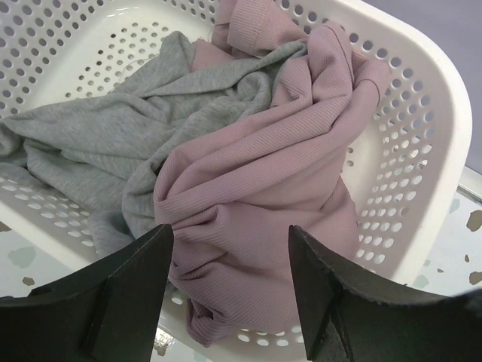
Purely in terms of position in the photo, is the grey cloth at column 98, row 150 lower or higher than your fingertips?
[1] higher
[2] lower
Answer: 1
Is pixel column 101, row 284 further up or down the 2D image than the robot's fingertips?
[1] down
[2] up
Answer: 1
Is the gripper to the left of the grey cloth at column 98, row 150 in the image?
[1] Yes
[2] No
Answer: 2
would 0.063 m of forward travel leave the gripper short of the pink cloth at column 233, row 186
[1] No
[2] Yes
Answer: 1
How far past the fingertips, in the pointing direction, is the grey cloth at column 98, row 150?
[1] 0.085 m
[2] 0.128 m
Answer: 1
